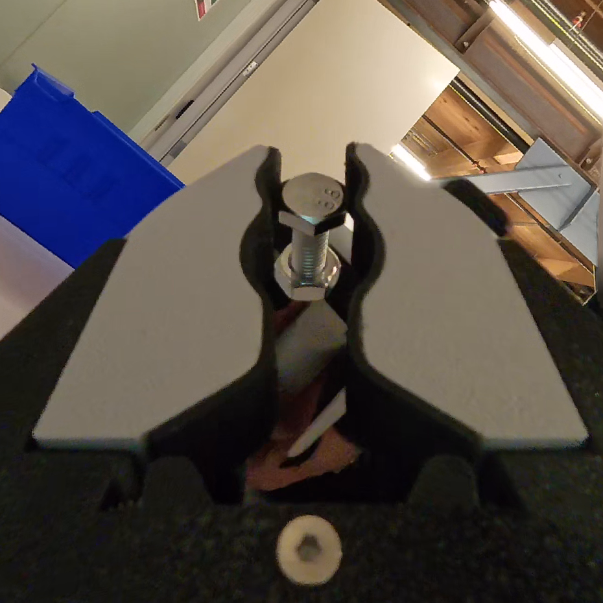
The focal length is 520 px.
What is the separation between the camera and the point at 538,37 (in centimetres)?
230.2

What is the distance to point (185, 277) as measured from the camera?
89 millimetres

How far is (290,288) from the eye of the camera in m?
0.155

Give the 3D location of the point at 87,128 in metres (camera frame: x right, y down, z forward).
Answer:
(-0.158, -0.132, 0.372)

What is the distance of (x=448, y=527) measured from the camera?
58 mm

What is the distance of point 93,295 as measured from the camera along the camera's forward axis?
86 millimetres

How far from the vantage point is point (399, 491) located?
0.308 meters

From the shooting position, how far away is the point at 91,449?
69mm

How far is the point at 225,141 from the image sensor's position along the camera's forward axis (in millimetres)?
2864

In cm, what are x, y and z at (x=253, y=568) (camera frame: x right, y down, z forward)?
(-0.4, 2.3, 5.5)

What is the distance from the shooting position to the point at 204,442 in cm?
7.3

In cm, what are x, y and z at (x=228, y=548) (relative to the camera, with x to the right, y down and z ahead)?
(-0.7, 2.2, 5.6)
